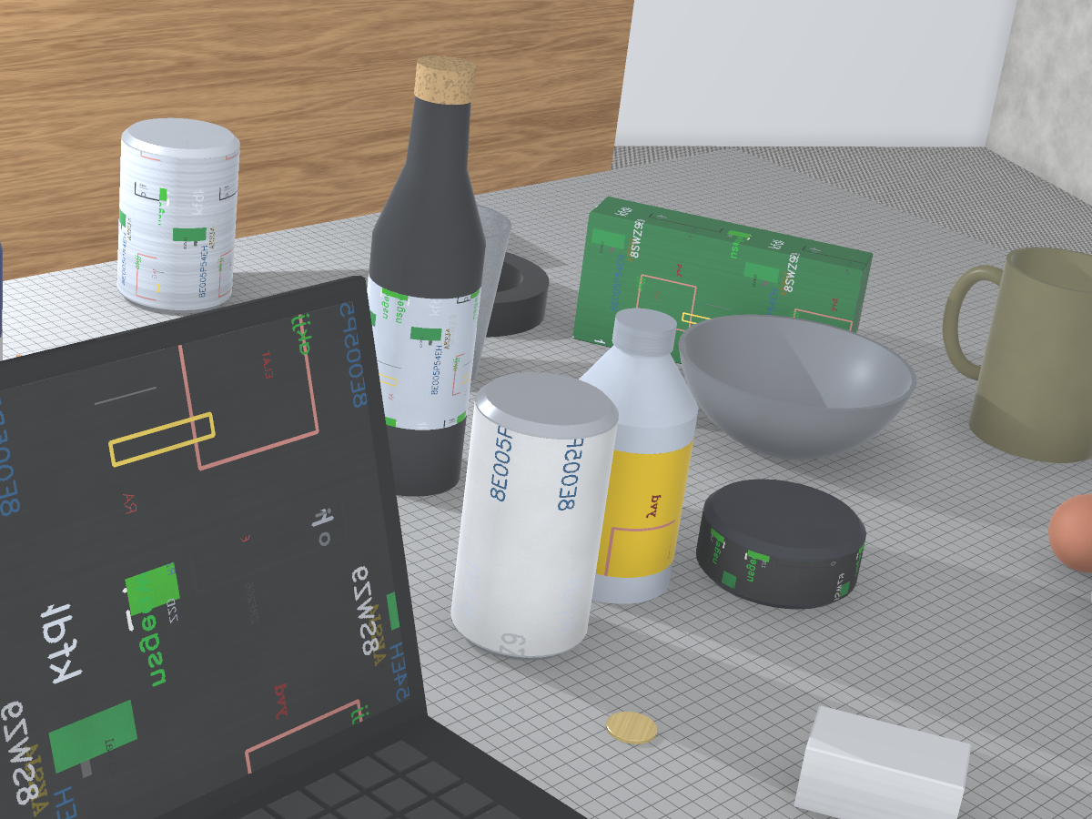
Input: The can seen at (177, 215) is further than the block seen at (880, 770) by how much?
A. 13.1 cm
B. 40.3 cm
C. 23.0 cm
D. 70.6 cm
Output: B
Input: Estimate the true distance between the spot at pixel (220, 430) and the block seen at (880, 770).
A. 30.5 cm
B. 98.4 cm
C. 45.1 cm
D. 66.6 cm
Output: A
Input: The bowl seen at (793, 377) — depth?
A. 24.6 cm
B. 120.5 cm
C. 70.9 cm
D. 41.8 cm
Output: B
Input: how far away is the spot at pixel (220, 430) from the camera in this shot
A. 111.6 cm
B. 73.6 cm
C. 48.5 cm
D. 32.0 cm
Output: B
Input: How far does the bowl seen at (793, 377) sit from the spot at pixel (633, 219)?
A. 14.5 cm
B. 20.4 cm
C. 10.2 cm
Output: A
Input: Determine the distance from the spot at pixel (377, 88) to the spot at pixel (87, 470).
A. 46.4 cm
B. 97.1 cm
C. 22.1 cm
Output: B
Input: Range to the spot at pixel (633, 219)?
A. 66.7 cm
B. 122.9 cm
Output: B
